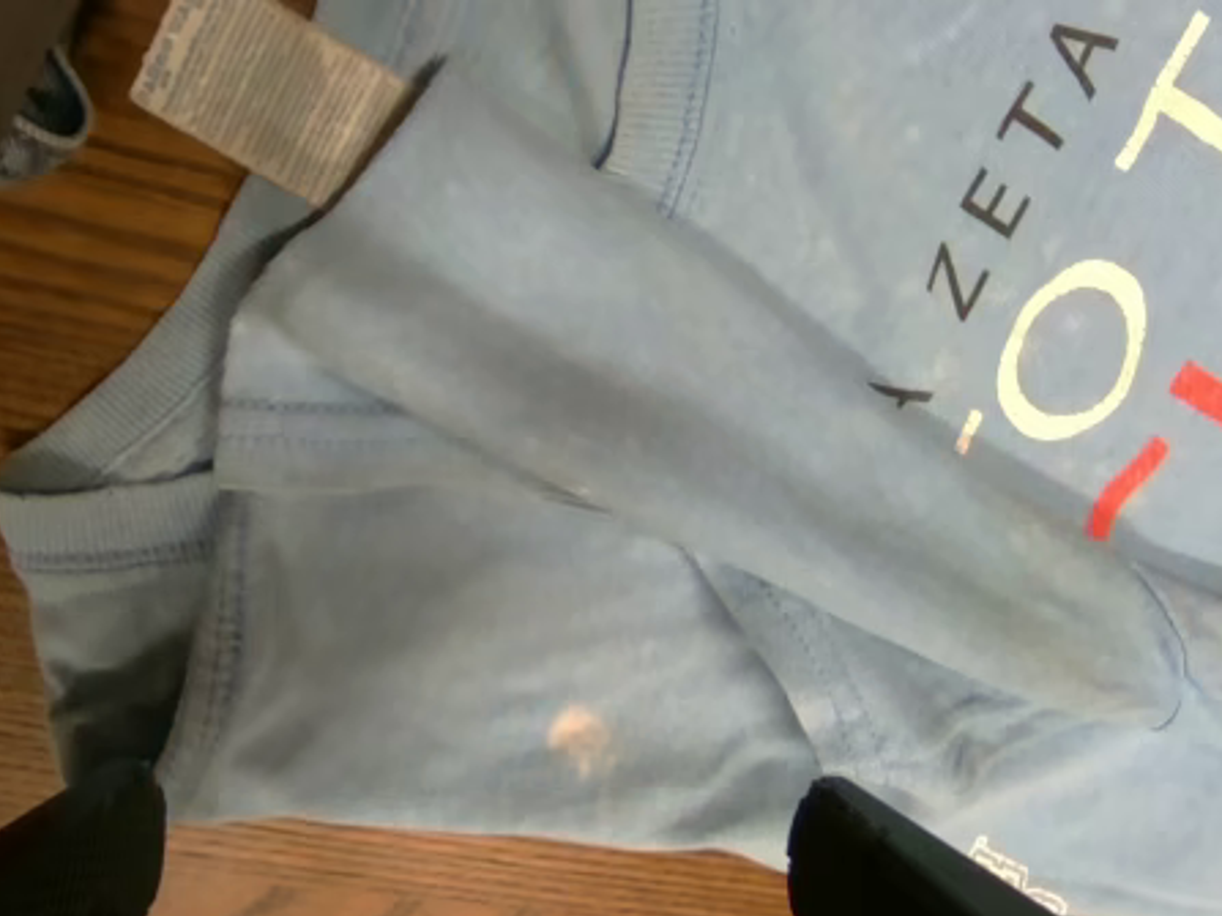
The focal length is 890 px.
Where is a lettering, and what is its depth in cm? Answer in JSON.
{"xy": [1097, 274], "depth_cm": 18.7}
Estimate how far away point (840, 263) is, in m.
0.180
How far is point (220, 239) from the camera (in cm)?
16.3
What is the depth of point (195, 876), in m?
0.209
